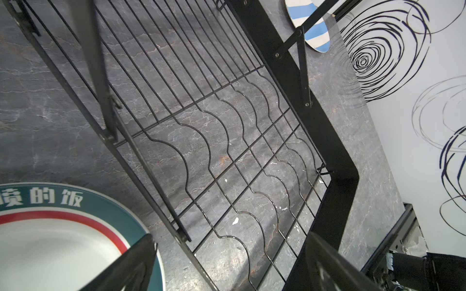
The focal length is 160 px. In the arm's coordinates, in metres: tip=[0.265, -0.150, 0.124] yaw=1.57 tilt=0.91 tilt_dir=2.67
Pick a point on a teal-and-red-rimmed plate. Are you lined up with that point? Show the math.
Teal-and-red-rimmed plate: at (67, 229)
Going straight down, the gripper lands at: (181, 221)
Error right in the image ≈ -0.098 m
Error up in the image ≈ -0.001 m
Image right, in the arm's axes = (cos(yaw), sin(yaw)) = (cos(1.57), sin(1.57)) = (0.001, 1.000)
Image up, in the arm's axes = (-sin(yaw), cos(yaw)) = (-1.000, 0.001)
Move = error right × image right + error up × image up = -0.098 × (0.001, 1.000) + (-0.001) × (-1.000, 0.001) = (0.001, -0.098) m
Target = tip + move = (0.265, -0.150) + (0.001, -0.098) = (0.266, -0.248) m
Distance to move = √(0.001² + (-0.098)²) = 0.098 m
Lined up (within 0.02 m)? 0.098 ≥ 0.02, so no
